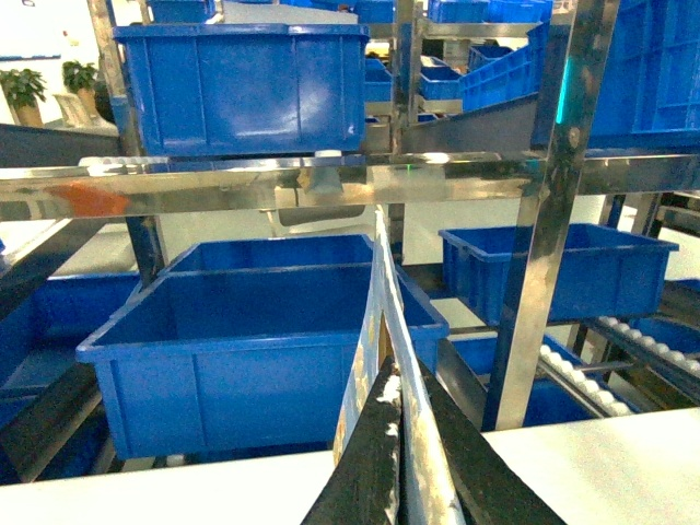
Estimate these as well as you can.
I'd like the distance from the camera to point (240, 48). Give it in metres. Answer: It's roughly 0.598m from the lens.
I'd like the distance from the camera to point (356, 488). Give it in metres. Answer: It's roughly 0.063m from the lens.
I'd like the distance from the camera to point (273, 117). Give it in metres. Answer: It's roughly 0.633m from the lens.
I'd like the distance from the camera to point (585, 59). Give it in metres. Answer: It's roughly 0.370m from the lens.
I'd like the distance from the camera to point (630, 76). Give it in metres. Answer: It's roughly 0.462m from the lens.
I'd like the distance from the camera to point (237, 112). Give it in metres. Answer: It's roughly 0.624m from the lens.
